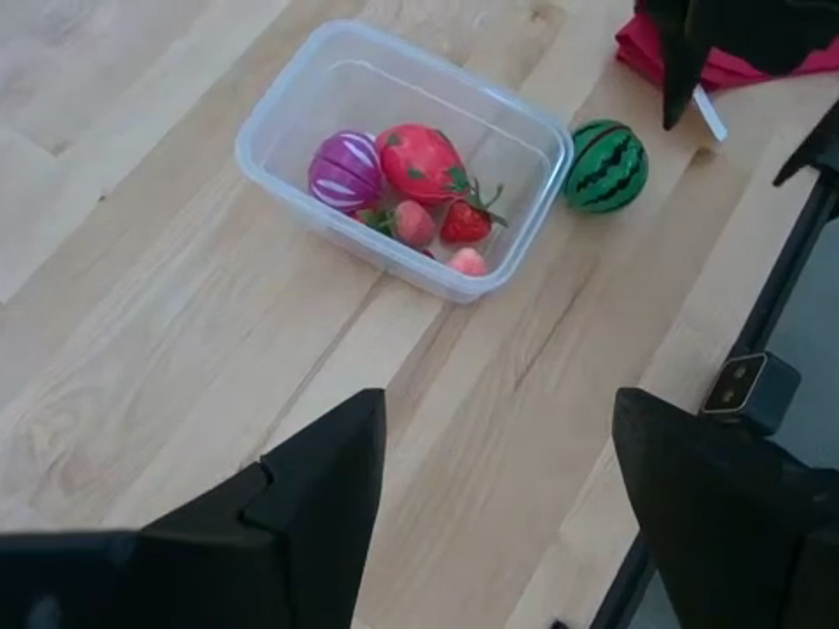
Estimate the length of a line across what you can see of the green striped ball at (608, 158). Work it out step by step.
Real size ≈ 5.9 cm
Edge pixels: (599, 211), (616, 120)
Size in pixels = √((616 - 599)² + (211 - 120)²) = 93 px
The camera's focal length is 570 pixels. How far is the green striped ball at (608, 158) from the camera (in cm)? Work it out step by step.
Depth = focal length · real size / size in pixels = 570 · 5.9 / 93 = 36.2 cm
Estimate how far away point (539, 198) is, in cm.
32.1
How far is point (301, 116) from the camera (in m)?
0.347
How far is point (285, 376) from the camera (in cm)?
36.4
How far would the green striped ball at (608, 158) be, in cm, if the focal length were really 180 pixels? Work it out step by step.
Depth = focal length · real size / size in pixels = 180 · 5.9 / 93 = 11.4 cm
